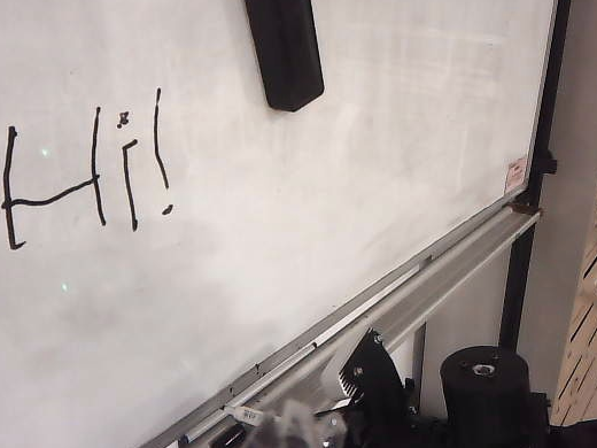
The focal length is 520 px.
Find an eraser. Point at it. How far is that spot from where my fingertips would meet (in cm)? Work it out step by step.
Where the fingertips would meet: at (276, 433), depth ~ 9.5 cm
Eraser: at (280, 25), depth ~ 40.7 cm
Ahead = object depth - fingertip depth = 40.7 - 9.5 = 31.2 cm
Right of the fingertips ~ -2.7 cm
Down from the fingertips ~ -19.3 cm
Total distance = sqrt(ahead**2 + right**2 + down**2) = sqrt(31.2**2 + (-2.7)**2 + (-19.3)**2) = 36.8 cm
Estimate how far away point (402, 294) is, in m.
0.752
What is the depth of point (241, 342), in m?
0.519
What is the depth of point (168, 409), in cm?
46.1
